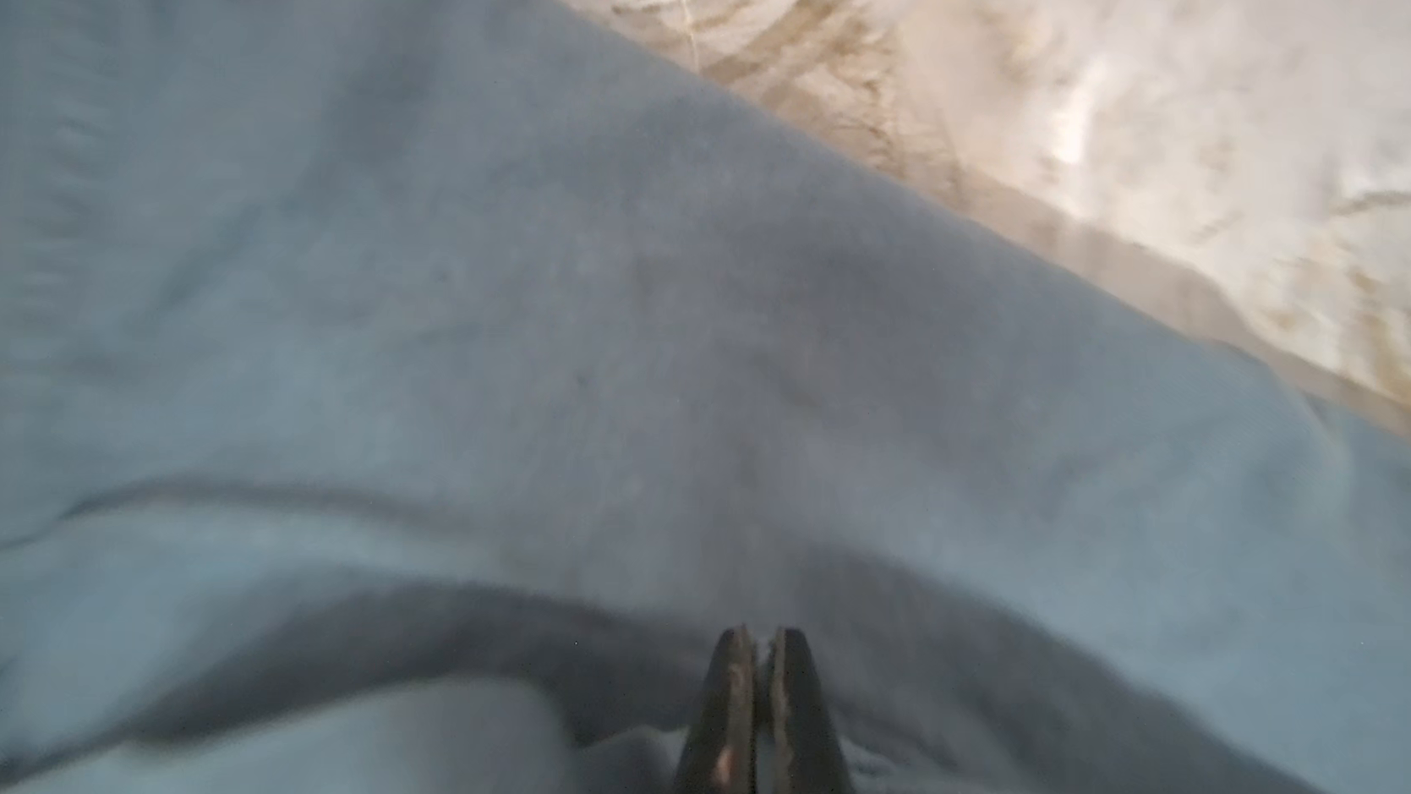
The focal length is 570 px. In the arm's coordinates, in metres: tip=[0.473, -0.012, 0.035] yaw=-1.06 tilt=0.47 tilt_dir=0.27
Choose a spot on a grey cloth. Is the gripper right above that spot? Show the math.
Grey cloth: pixel (473, 372)
Going straight down, the gripper lands at: (754, 617)
Offset right in the picture ≈ -0.052 m
Offset up in the picture ≈ 0.045 m
Picture right, in the arm's axes = (cos(yaw), sin(yaw)) = (cos(-1.06), sin(-1.06)) = (0.489, -0.872)
Picture up, in the arm's axes = (-sin(yaw), cos(yaw)) = (0.872, 0.489)
Move = offset right · picture right + offset up · picture up = -0.052 · (0.489, -0.872) + 0.045 · (0.872, 0.489) = (0.014, 0.067) m
Goal = tip + move = (0.473, -0.012) + (0.014, 0.067) = (0.487, 0.055) m
Distance to move = √(0.014² + 0.067²) = 0.068 m
Lined up (within 0.02 m)? 0.068 ≥ 0.02, so no
